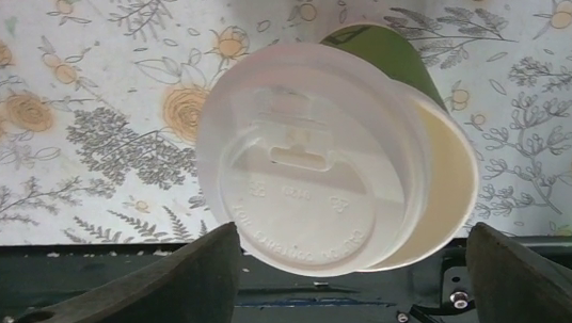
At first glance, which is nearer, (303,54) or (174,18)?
(303,54)

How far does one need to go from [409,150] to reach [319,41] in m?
0.137

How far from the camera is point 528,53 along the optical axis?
0.239 meters

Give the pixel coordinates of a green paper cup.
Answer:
(392, 53)

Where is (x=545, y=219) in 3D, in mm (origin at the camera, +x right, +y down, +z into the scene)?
(183, 40, 301)

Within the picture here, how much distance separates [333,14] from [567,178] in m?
0.185

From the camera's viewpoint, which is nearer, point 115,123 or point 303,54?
point 303,54

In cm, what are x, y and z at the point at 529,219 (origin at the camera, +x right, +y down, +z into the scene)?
(17.2, 4.1, 30.3)

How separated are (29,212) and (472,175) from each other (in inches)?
13.13

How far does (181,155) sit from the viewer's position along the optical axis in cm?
31.8

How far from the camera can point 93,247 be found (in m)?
0.386

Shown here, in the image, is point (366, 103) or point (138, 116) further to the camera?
point (138, 116)

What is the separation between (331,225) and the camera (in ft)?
0.518

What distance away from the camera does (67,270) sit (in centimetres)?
40.3

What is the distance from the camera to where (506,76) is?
24.9cm

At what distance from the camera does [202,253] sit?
11.7 centimetres

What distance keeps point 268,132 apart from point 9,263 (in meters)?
0.353

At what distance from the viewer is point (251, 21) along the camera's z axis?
258 mm
